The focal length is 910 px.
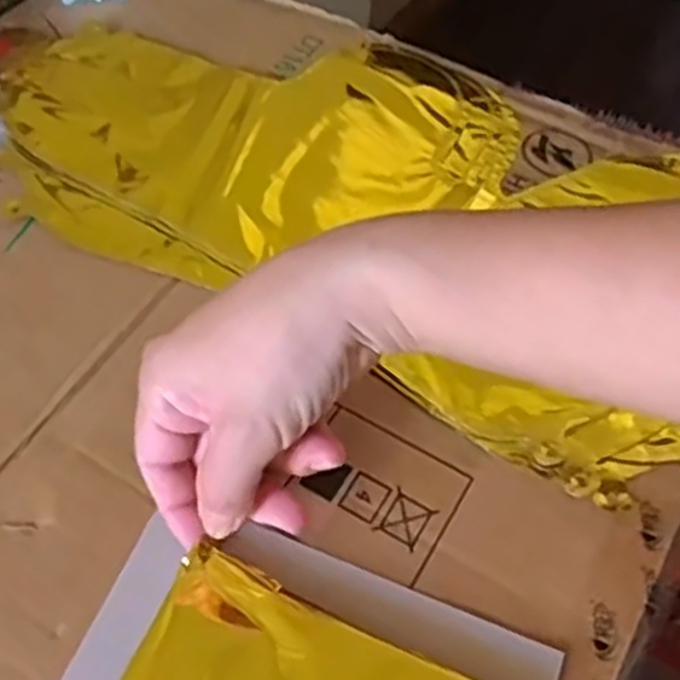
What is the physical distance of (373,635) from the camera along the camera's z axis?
1.089 ft

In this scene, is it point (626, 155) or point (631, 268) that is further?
point (626, 155)

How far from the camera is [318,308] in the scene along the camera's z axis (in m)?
0.30

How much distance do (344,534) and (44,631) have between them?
121mm

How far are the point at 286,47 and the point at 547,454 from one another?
301 mm

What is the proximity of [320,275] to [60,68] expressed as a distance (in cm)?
30.0

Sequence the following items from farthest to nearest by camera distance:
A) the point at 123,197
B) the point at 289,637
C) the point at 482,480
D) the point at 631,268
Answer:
the point at 123,197 → the point at 482,480 → the point at 289,637 → the point at 631,268

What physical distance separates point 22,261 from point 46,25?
0.20m

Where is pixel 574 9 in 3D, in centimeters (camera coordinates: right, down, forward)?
(49.1, -69.8, 198.6)

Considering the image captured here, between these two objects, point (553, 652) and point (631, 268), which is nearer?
point (631, 268)

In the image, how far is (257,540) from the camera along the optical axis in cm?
35.2

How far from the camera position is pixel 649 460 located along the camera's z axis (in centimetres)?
39.9

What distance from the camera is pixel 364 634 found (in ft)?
1.07

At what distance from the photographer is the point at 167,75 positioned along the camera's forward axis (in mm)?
515

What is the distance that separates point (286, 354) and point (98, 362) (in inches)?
5.25

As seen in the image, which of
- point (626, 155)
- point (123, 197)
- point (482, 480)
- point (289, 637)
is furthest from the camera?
point (626, 155)

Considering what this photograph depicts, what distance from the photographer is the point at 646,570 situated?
369mm

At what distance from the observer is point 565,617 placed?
35.5 centimetres

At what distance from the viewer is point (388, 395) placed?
0.40 m

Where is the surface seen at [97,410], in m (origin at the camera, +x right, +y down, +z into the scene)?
(-0.105, 0.030, 0.383)

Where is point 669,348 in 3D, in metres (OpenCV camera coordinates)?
(0.103, 0.003, 0.293)

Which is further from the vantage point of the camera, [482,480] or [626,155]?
[626,155]

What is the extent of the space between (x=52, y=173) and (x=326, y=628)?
278 mm
